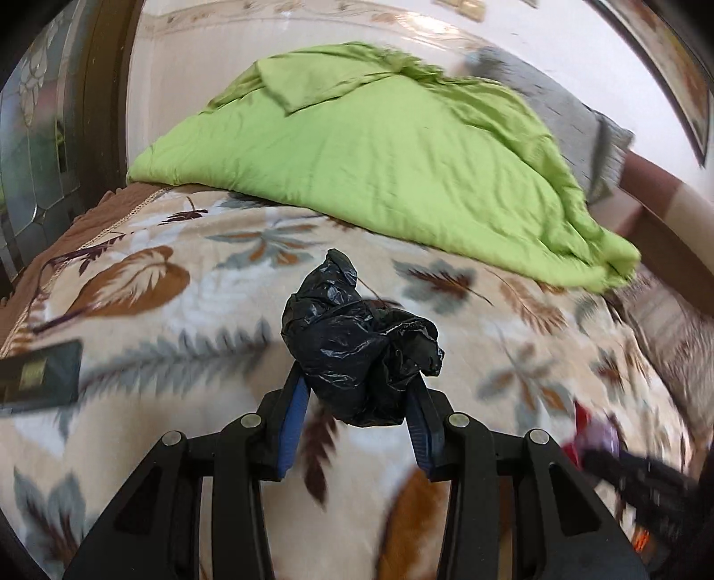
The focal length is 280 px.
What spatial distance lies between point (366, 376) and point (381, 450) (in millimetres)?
121

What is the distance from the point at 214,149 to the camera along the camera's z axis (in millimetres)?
391

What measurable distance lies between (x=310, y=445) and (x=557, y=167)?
2.722ft

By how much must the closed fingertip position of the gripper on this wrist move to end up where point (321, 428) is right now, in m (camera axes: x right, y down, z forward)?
(-0.025, 0.063, 0.057)

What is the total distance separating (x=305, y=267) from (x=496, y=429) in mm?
268

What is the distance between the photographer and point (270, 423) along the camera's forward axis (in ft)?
0.24

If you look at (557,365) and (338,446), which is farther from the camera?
(557,365)

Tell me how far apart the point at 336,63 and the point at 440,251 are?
472 millimetres

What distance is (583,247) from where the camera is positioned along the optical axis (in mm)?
518

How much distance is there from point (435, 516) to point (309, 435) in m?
0.11

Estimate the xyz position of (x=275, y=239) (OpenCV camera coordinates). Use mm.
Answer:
(-111, -80, 365)

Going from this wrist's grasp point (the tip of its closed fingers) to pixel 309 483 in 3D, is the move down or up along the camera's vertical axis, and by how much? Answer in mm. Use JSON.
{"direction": "down", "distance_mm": 90}

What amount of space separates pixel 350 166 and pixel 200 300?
33.0 centimetres

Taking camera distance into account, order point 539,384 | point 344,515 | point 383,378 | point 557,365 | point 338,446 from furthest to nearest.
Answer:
point 557,365
point 539,384
point 338,446
point 344,515
point 383,378

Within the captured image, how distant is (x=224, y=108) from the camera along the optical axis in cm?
44.8

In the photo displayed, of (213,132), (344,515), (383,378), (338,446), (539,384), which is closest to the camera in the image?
(383,378)

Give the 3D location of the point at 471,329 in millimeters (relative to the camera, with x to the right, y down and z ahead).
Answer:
(147, 41, 324)

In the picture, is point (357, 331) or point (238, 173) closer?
point (357, 331)

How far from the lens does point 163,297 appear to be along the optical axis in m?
0.24

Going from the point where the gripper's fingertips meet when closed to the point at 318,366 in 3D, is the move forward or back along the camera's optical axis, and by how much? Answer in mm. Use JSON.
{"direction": "back", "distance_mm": 30}

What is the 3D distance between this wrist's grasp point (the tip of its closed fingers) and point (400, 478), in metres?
0.11

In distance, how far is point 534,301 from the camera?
0.42m

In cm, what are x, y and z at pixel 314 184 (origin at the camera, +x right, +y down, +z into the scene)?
(-6.8, -18.9, 42.7)

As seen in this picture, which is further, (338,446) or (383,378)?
(338,446)

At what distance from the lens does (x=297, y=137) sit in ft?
1.37

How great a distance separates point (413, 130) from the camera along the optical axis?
0.48 m

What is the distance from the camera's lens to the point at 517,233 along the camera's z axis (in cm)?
52.2
